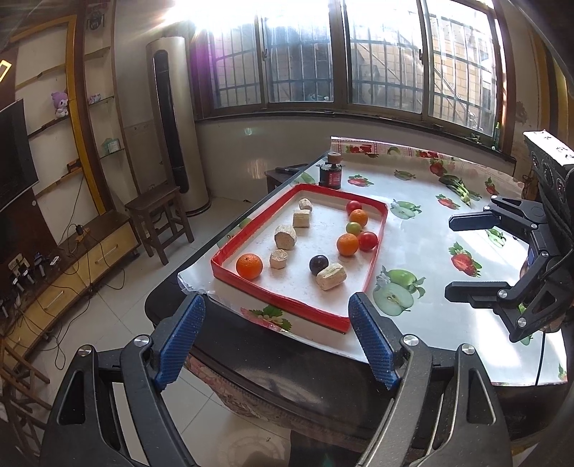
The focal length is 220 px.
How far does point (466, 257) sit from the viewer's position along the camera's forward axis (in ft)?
0.99

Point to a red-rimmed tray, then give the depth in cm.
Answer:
[222,251], 31.8 cm

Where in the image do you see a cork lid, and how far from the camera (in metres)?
(334, 158), 0.505 metres

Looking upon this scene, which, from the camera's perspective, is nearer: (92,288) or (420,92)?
(420,92)

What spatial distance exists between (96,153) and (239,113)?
1311 mm

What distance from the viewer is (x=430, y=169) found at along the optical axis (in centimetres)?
63.9

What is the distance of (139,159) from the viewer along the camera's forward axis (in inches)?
64.29

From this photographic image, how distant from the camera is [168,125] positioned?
1555 millimetres

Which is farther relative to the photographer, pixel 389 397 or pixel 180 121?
pixel 180 121

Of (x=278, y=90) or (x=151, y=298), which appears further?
(x=278, y=90)

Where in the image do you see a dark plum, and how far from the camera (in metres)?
[318,264], 0.295 metres

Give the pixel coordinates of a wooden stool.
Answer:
(158, 211)

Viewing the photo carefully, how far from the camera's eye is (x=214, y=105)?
1932mm

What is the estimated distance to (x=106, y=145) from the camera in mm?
1336

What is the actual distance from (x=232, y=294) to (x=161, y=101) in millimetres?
1886

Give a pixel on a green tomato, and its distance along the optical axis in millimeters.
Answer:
(353, 226), 364 millimeters

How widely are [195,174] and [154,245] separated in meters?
0.84

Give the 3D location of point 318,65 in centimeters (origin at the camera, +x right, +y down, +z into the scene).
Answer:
(34.0, -135.5, 135.5)

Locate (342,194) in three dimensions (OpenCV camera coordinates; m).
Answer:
(0.144, -0.090, 0.458)

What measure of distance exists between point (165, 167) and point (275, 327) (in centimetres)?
202.3

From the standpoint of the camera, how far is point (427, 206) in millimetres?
456

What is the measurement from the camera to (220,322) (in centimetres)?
24.3
